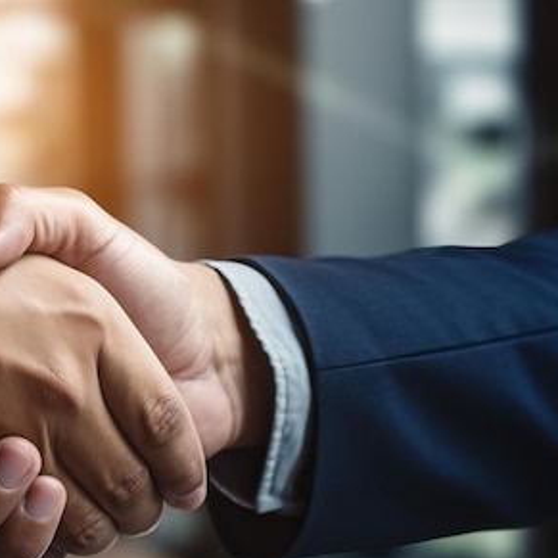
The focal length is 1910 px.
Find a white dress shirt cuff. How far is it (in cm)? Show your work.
Pixel: (286, 390)
Endpoints: (257, 271), (284, 512)
Apparent size = sqrt((284 - 257)**2 + (512 - 271)**2) = 243 px
True size ~ 8.0 cm
Distance from the camera = focal length * true size / apparent size = 1910 * 8.0 / 243 = 62.9 cm
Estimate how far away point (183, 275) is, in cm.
64.7
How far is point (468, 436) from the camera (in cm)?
61.9
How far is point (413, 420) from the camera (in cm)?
61.5
